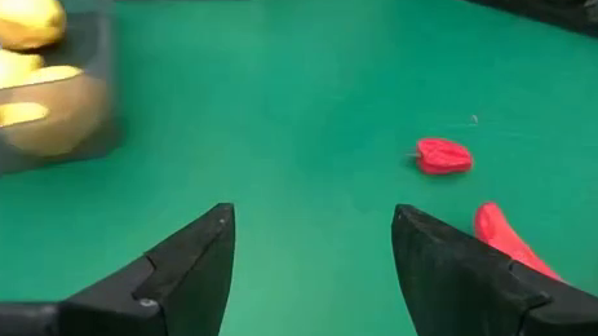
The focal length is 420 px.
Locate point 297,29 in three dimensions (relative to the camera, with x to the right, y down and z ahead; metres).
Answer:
(-0.002, -0.136, 0.406)

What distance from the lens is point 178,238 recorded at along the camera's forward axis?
0.086 m

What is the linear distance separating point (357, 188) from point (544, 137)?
0.165 metres

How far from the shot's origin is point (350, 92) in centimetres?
36.1

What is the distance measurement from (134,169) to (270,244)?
0.117 meters

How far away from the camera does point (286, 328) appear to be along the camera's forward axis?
0.826ft

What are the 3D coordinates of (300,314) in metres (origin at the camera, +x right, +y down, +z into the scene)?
(0.000, 0.089, 0.257)

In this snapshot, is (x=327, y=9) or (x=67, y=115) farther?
(x=327, y=9)

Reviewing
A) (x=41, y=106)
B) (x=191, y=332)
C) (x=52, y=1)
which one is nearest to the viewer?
(x=191, y=332)

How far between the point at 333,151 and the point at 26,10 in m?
0.275

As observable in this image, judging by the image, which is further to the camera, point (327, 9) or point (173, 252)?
point (327, 9)

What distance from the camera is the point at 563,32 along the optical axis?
42.8 cm

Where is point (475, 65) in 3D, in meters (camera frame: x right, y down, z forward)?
(0.163, -0.095, 0.391)

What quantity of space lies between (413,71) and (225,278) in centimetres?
33.0

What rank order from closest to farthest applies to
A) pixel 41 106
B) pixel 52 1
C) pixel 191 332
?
pixel 191 332, pixel 41 106, pixel 52 1

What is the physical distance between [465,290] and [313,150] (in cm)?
25.5

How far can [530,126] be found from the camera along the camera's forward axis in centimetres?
35.3

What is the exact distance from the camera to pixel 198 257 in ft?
0.250

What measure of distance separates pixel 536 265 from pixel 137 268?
0.248 m

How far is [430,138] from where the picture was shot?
1.034 feet

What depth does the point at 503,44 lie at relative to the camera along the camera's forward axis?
41.1 centimetres

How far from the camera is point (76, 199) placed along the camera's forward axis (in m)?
0.287

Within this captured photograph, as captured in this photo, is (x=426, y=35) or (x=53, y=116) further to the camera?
(x=426, y=35)
